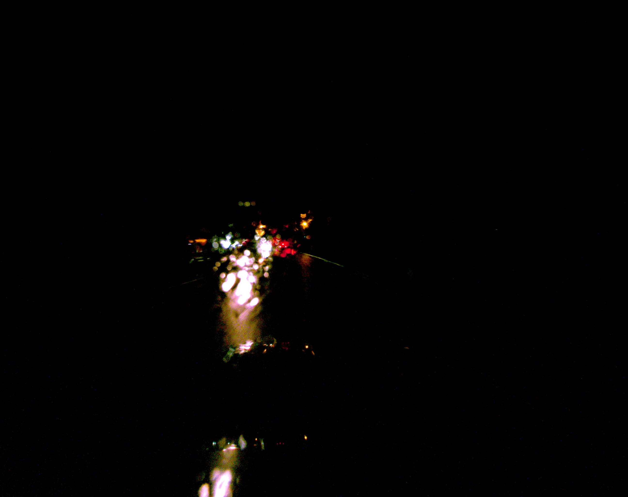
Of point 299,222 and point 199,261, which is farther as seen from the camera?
point 299,222

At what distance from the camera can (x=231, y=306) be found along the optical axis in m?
6.35

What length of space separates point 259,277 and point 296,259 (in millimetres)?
55025

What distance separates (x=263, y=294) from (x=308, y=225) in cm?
6419

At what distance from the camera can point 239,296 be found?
744 centimetres

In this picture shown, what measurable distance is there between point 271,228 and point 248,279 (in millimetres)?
40882

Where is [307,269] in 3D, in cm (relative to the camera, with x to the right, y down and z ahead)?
(-71, 152, 1579)

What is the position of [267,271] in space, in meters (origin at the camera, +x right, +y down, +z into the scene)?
(-3.62, 1.67, 16.55)

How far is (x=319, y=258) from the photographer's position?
30059mm

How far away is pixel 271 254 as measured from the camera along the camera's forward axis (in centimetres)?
1676

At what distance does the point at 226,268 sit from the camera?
1726cm

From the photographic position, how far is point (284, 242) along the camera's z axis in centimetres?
7106

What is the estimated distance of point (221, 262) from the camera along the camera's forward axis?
2652 centimetres

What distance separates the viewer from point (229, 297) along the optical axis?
730 cm

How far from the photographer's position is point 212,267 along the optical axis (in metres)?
26.6

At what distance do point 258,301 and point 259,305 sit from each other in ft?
1.01

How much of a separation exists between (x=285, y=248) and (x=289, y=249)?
4.62 feet

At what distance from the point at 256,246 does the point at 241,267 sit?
171 centimetres

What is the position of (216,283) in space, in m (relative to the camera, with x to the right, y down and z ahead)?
(-4.52, 1.58, 10.45)
